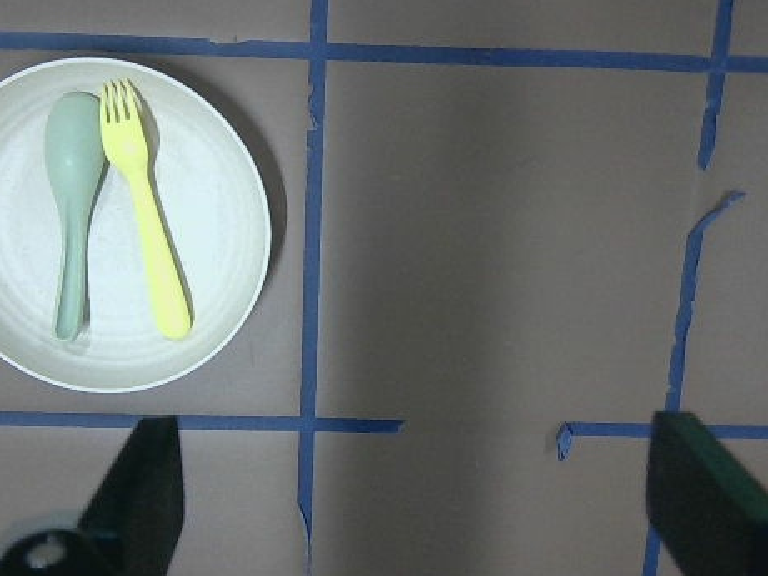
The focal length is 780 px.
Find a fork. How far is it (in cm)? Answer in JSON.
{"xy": [119, 102], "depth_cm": 44.9}
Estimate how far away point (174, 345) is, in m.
0.494
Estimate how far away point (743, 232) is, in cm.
48.9
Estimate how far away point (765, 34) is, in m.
0.461
